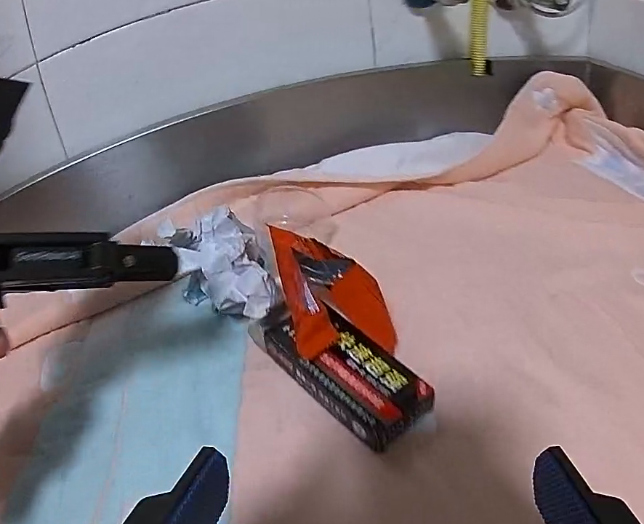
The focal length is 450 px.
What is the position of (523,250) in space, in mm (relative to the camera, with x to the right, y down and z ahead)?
(162, -13, 336)

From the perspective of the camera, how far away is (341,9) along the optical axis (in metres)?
0.405

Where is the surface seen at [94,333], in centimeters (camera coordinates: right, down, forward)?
(-19.7, 5.4, 34.6)

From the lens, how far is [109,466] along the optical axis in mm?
235

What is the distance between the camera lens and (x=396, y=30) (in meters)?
0.432

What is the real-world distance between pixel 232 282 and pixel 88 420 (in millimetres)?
142

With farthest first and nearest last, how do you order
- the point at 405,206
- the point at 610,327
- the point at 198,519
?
the point at 405,206, the point at 610,327, the point at 198,519

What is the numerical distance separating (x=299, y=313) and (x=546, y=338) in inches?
6.25

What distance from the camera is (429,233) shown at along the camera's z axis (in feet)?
1.222

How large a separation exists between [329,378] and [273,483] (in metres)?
0.066

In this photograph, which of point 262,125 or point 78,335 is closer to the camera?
point 78,335

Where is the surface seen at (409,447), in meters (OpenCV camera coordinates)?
(0.045, 0.097, 0.218)

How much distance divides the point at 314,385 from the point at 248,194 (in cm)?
23.3

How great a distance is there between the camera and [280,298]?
0.290m

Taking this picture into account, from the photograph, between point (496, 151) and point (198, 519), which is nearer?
point (198, 519)

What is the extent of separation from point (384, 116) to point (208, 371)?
0.315 meters

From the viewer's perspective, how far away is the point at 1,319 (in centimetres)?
35.9

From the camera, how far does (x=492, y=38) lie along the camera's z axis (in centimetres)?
46.1

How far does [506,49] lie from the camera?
0.474 metres

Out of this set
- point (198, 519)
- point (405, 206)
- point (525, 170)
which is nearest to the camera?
point (198, 519)

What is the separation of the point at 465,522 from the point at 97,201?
41.2 cm

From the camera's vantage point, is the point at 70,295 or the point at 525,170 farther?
the point at 525,170

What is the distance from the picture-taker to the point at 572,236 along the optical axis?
34.3 centimetres
